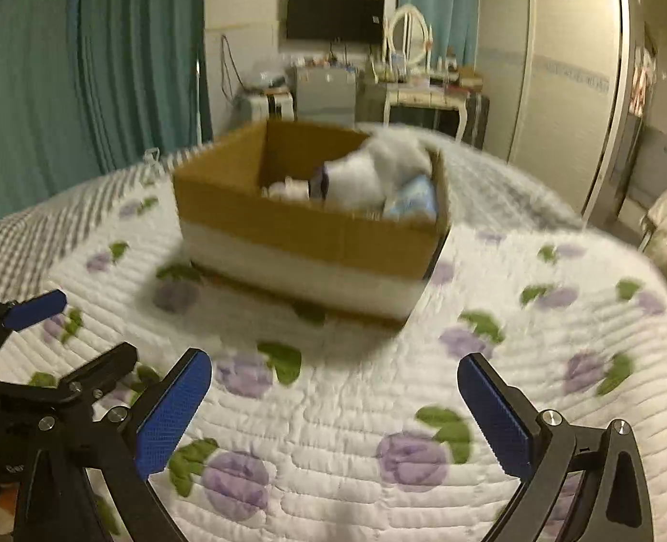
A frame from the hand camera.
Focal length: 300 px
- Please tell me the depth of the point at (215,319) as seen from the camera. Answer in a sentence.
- The range from the camera to the point at (215,319) is 24.3 centimetres.
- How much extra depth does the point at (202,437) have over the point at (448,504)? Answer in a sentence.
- Relative to the camera, the point at (202,437) is deeper than the point at (448,504) by 2.9 centimetres.
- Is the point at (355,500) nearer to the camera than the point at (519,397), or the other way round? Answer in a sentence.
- Comparing the point at (519,397) and the point at (355,500), the smaller distance from the camera belongs to the point at (519,397).
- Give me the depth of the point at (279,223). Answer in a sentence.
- Relative to the camera, the point at (279,223) sits at a depth of 19.5 centimetres.
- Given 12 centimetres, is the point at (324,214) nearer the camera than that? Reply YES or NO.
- NO
